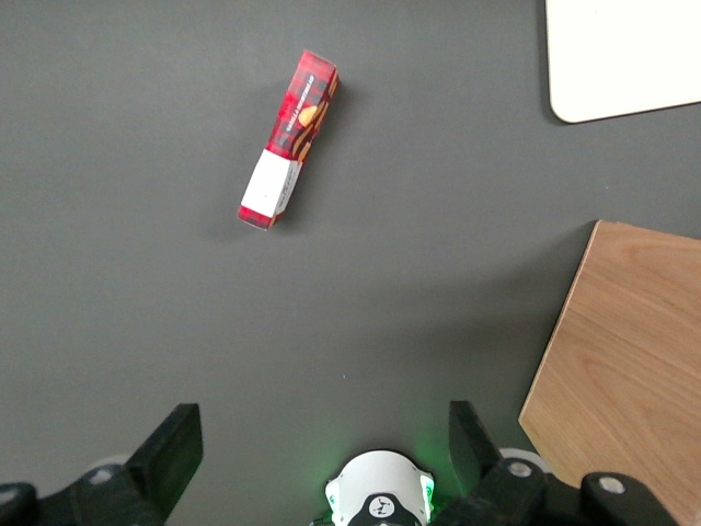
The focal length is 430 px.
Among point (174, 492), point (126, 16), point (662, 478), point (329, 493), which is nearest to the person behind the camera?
point (174, 492)

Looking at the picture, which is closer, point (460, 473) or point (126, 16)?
point (460, 473)

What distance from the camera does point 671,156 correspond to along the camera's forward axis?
0.603 meters

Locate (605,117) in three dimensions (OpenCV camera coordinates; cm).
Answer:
(35.2, -21.1, 59.0)

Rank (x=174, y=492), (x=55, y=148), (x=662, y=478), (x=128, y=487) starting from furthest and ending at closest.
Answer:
(x=55, y=148) → (x=662, y=478) → (x=174, y=492) → (x=128, y=487)

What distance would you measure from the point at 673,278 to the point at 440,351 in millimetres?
329

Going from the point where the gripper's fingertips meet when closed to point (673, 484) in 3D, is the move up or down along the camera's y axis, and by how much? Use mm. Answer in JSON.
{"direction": "down", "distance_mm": 148}

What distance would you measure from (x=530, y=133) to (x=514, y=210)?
4.34 inches

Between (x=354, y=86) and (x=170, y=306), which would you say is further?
(x=170, y=306)

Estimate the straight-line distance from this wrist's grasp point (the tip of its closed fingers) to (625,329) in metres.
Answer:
0.476

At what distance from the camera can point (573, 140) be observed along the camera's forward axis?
23.51 inches

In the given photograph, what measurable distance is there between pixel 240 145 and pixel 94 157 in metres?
0.208

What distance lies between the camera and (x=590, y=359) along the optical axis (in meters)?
0.551

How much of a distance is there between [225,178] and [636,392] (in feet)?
1.897

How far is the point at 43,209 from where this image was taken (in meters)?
0.617

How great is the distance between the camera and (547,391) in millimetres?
635

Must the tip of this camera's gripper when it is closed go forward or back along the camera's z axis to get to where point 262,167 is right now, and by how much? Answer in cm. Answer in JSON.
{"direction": "forward", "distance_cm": 34.9}

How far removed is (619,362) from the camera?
0.497 m

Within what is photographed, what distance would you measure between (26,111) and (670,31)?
2.860 ft

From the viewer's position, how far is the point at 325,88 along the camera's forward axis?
0.499 metres

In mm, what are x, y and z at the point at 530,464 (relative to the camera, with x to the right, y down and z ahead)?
(43, 48, 104)

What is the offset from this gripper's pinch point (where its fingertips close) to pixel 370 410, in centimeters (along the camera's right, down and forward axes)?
(4.1, 18.4, 54.6)

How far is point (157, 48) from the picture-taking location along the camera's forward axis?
561 mm

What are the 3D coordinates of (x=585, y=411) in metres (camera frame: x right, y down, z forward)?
(0.294, 0.181, 0.536)

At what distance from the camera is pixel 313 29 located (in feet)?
1.827

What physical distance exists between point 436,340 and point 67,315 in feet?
1.907

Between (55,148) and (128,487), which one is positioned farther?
(55,148)
